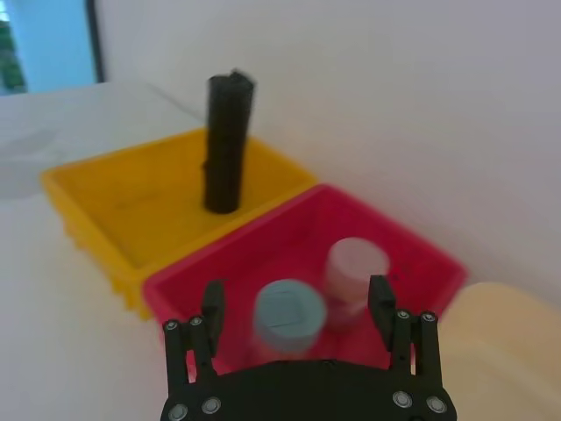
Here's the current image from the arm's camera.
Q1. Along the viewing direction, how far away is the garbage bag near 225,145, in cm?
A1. 36.4 centimetres

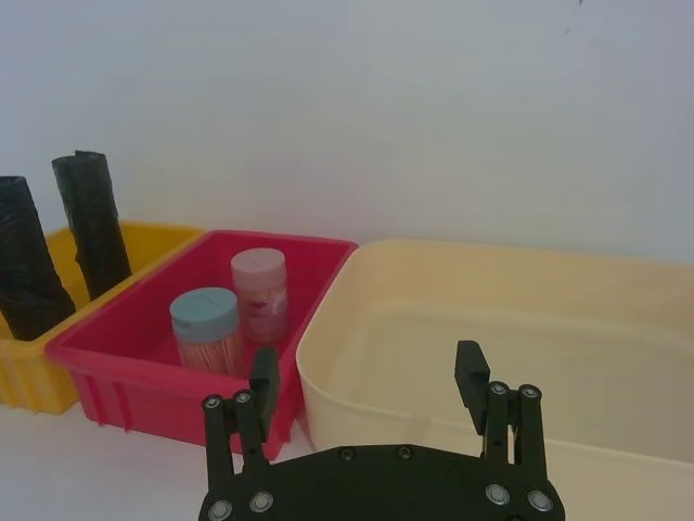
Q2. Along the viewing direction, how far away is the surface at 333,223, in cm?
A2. 51.5 centimetres

